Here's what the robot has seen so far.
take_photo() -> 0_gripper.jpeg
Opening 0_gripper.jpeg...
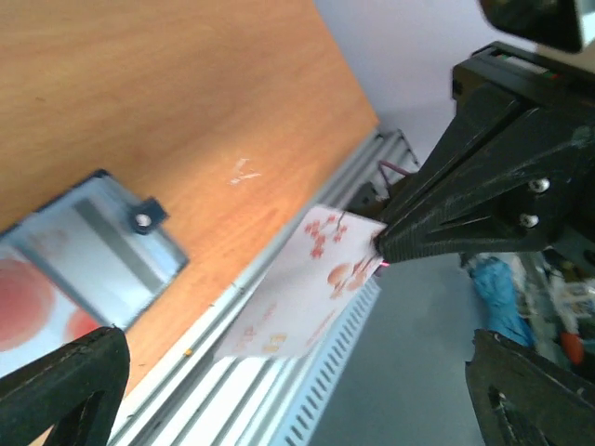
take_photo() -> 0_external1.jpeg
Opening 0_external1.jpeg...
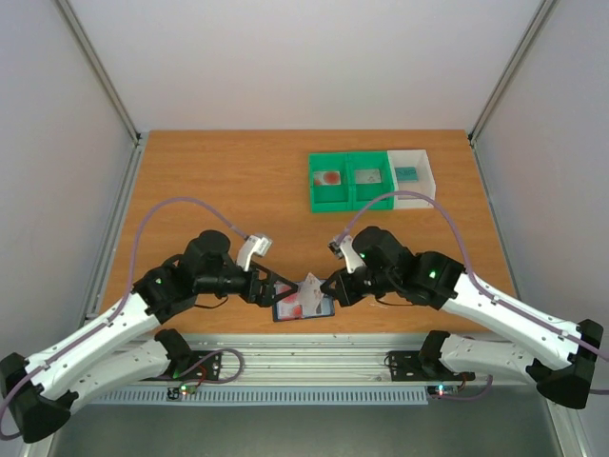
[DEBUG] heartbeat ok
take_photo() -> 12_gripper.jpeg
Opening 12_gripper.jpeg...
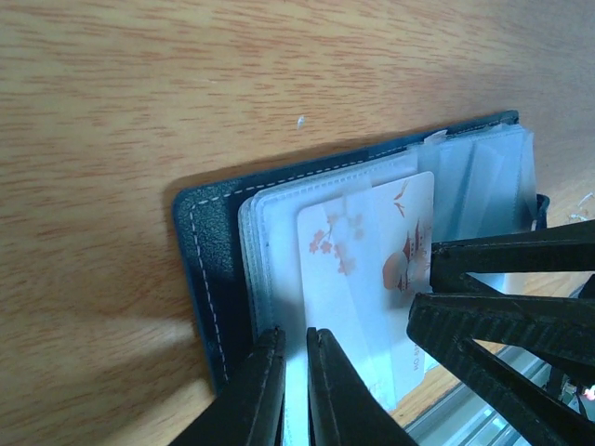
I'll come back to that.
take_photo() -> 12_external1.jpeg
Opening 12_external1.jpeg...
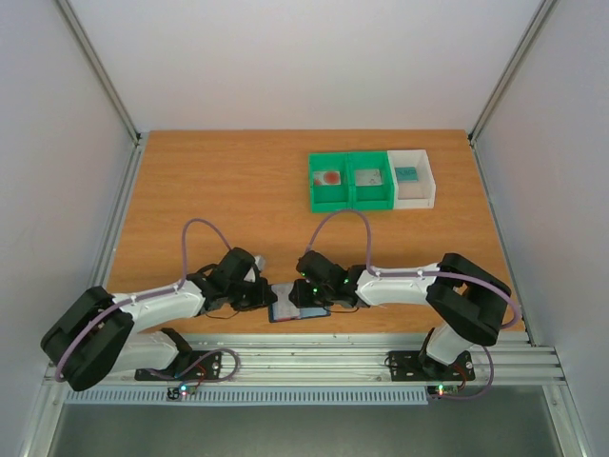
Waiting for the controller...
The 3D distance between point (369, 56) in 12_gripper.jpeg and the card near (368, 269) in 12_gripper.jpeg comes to 6.2 centimetres.
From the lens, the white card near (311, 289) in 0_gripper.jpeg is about 15.1 centimetres away.
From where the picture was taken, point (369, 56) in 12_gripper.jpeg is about 10.4 centimetres away.
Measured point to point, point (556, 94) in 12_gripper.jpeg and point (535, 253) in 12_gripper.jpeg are 11.9 centimetres apart.
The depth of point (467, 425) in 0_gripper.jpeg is 58.0 centimetres.
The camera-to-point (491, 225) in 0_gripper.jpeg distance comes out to 16.1 centimetres.
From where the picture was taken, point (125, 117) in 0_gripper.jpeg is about 31.2 centimetres away.
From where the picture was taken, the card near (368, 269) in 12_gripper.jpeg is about 10.8 centimetres away.
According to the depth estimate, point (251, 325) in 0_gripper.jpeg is 15.0 centimetres from the camera.
